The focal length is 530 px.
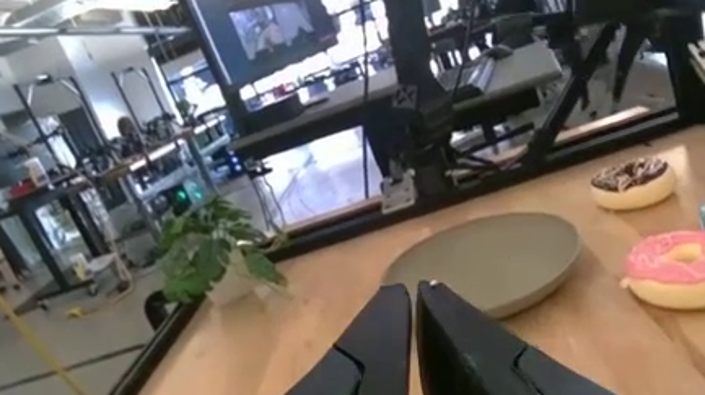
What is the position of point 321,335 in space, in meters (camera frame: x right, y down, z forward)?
(-0.031, 0.139, 0.529)

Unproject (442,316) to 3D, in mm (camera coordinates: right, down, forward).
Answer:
(15, 20, 88)

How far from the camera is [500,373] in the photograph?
6.7cm

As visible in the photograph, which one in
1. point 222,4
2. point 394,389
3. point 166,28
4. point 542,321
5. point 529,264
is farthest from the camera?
point 166,28

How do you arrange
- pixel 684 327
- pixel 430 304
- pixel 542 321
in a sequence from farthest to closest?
1. pixel 542 321
2. pixel 684 327
3. pixel 430 304

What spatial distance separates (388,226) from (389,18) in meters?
0.28

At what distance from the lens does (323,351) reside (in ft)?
1.63

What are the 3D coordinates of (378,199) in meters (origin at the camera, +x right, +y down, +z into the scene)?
(0.041, 0.003, 0.826)

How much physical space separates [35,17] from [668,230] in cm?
489.8

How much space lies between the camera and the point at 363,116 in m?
1.13

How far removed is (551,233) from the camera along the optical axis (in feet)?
1.69

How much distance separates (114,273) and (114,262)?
8.2 centimetres

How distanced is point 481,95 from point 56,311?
362.1 cm

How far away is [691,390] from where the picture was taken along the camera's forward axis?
301 mm

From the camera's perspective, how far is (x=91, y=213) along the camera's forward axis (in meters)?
3.71

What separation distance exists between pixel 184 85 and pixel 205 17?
3500mm

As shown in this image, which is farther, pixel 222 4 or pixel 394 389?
pixel 222 4

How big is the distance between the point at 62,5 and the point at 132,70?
28.57 inches

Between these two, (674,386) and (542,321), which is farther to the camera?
(542,321)

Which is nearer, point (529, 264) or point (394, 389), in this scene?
point (394, 389)

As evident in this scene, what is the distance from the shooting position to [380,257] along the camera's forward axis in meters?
0.66

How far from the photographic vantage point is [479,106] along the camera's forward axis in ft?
3.47

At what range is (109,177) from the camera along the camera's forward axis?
146.17 inches
